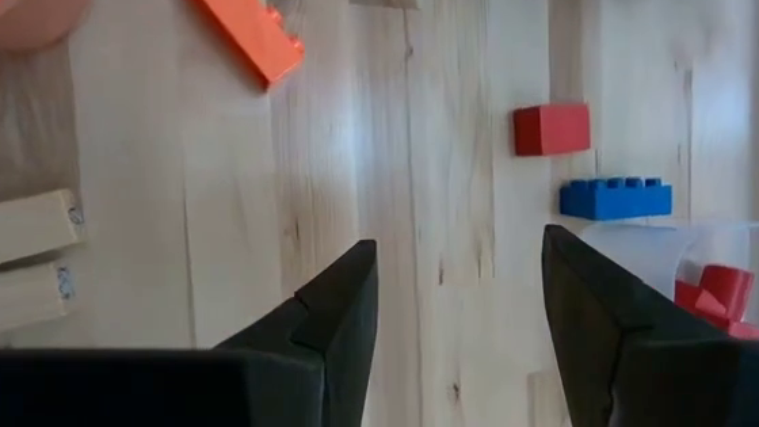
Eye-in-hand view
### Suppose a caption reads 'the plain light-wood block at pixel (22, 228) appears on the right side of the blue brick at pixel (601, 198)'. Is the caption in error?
yes

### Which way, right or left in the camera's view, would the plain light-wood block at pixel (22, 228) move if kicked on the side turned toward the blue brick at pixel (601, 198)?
left

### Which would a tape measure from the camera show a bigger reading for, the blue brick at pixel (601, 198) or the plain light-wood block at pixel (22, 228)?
the blue brick

